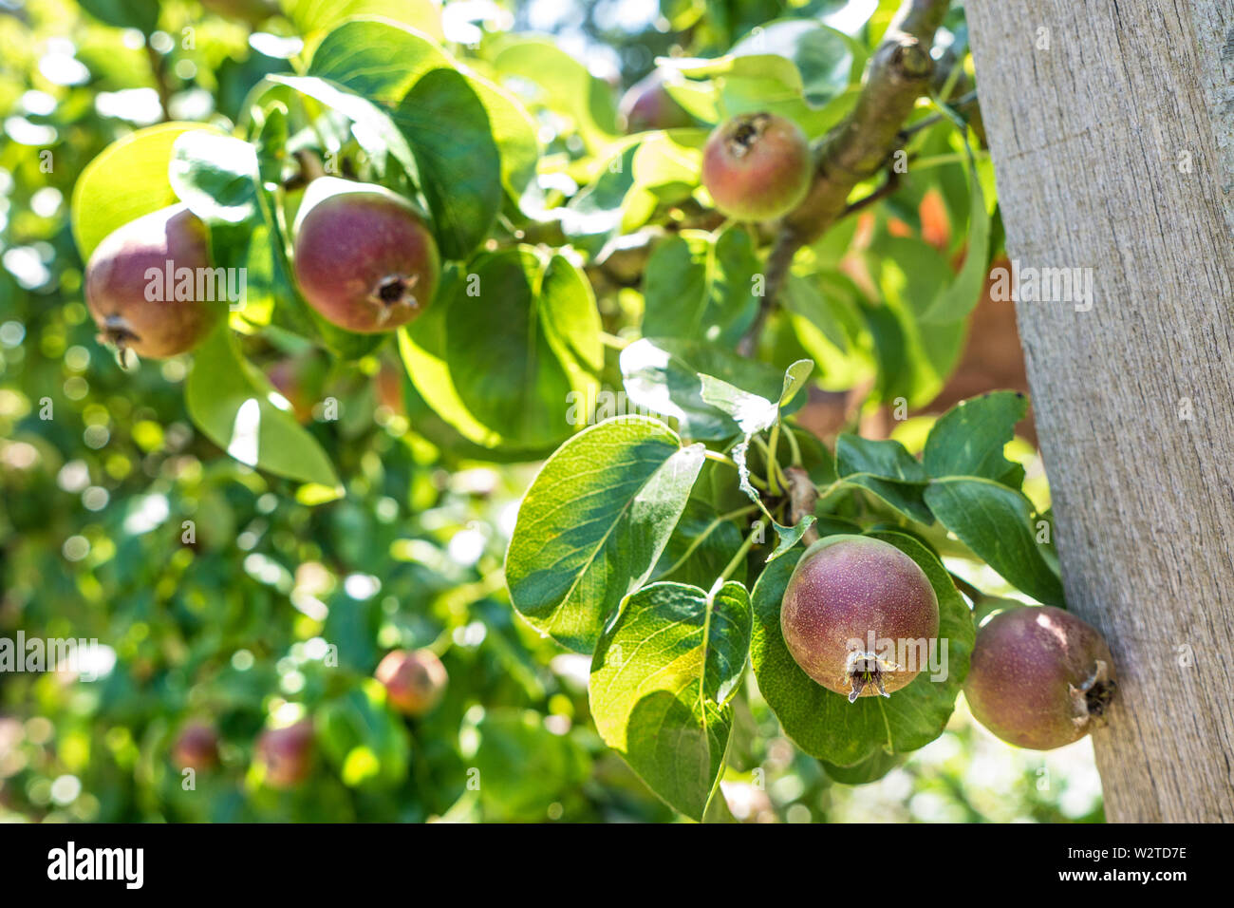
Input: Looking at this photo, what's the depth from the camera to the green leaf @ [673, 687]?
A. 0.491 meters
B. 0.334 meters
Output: B. 0.334 meters
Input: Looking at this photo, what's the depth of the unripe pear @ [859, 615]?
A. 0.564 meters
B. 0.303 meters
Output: B. 0.303 meters
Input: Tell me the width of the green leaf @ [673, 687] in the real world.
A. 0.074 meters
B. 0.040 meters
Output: B. 0.040 meters
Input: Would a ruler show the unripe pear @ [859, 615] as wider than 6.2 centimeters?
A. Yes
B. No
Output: B. No
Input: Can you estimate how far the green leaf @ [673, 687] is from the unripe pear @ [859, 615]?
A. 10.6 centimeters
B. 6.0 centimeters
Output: B. 6.0 centimeters
